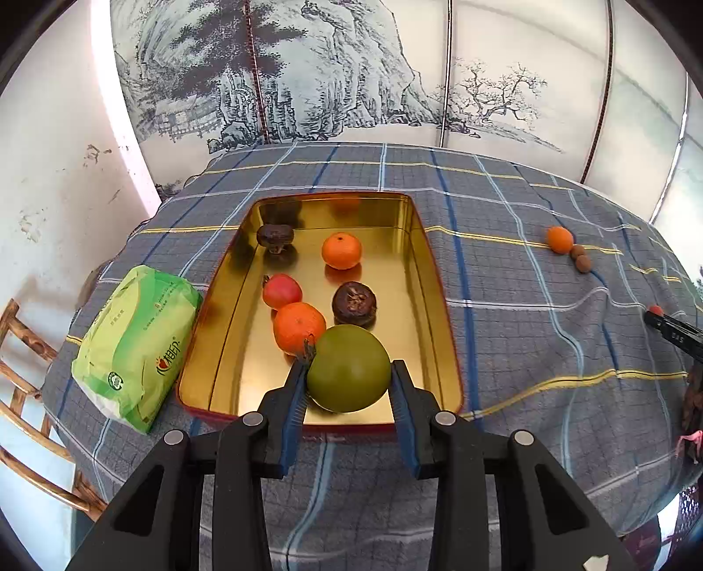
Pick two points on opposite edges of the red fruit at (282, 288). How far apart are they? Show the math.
Real size ~ 3.3 cm
Edge pixels: (262, 297), (298, 283)
Size in pixels = sqrt((298 - 262)**2 + (297 - 283)**2) = 39 px
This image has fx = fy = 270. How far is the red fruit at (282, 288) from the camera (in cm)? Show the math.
Distance from the camera = focal length * real size / size in pixels = 270 * 3.3 / 39 = 22.8 cm
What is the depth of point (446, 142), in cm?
63.1
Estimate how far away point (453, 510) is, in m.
0.040
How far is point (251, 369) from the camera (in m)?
0.203
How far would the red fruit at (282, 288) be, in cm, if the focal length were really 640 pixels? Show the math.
Distance from the camera = focal length * real size / size in pixels = 640 * 3.3 / 39 = 54.2 cm
